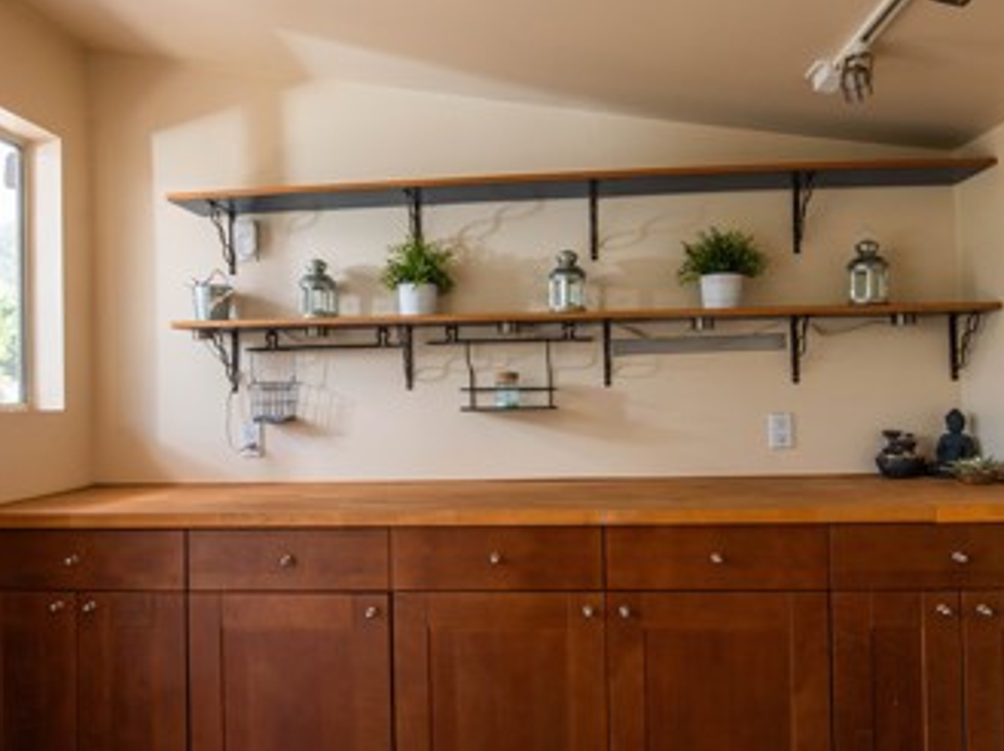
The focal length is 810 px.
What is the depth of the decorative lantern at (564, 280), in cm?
253.9
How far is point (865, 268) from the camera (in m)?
2.405
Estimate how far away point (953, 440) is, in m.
2.407
